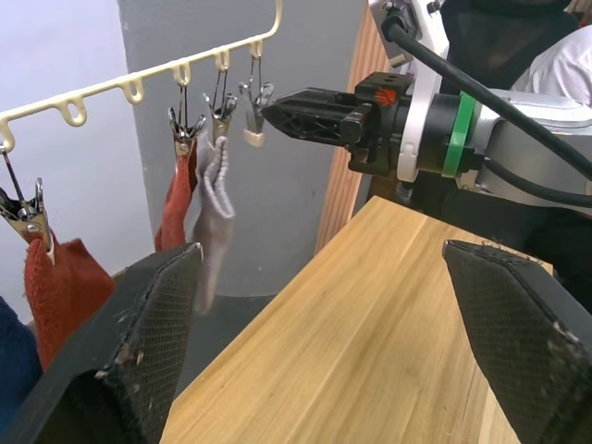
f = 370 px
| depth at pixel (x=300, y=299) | 0.414 metres |
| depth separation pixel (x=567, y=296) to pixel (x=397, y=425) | 0.243 metres |
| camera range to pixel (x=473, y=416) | 0.322 metres |
